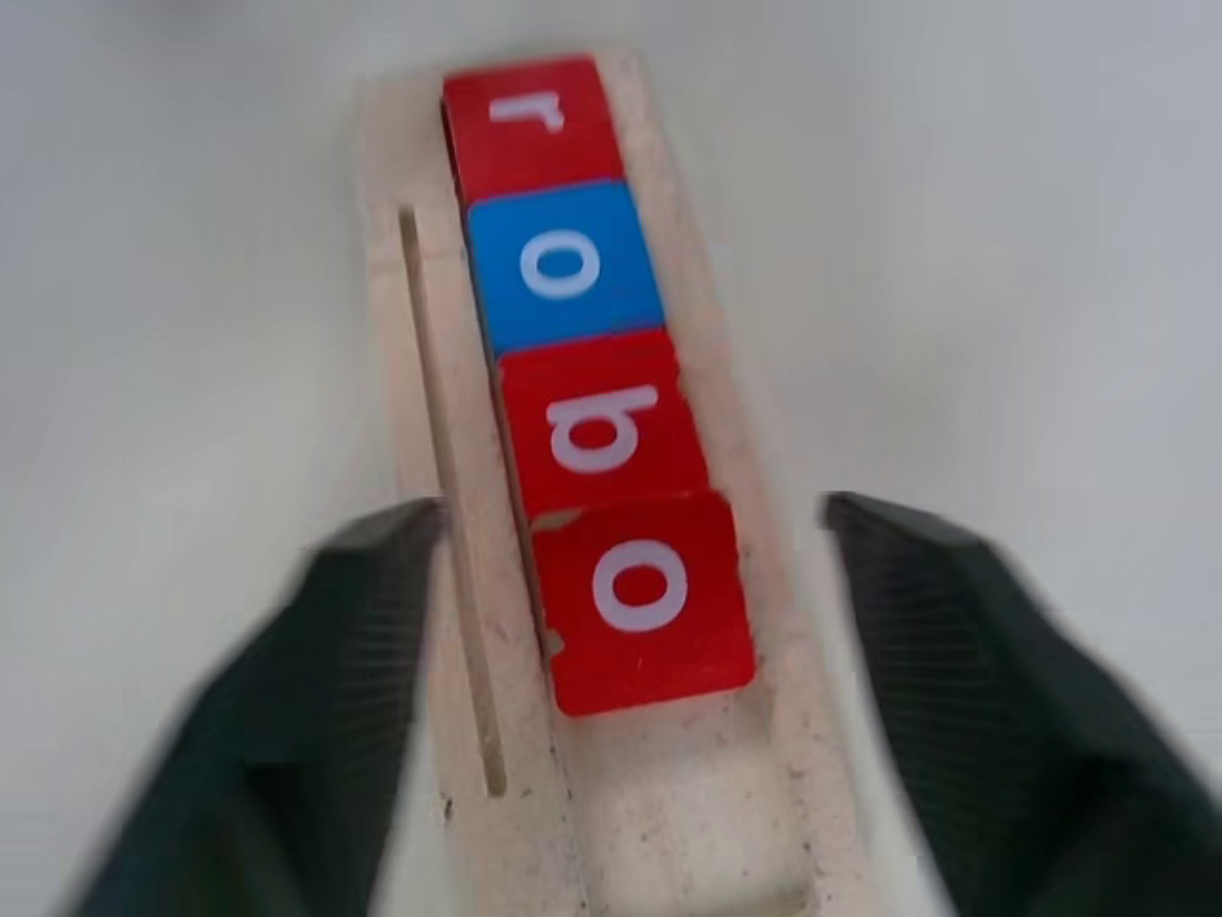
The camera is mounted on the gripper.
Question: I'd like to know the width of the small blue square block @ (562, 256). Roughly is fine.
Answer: 3 cm

